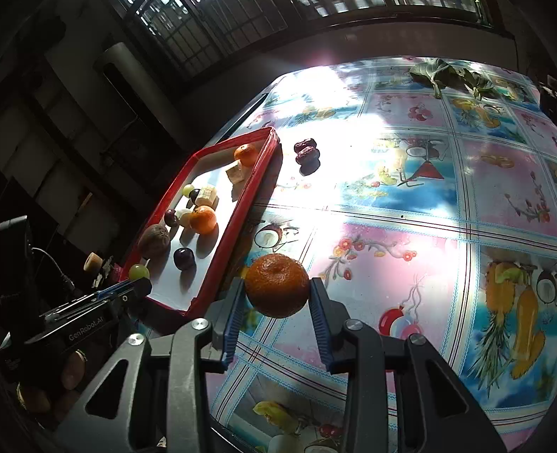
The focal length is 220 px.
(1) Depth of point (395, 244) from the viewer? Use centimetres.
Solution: The camera is 16.2 cm from point (395, 244).
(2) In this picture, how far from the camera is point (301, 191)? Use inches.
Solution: It's about 9.9 in away.
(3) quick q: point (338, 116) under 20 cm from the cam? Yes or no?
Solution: No
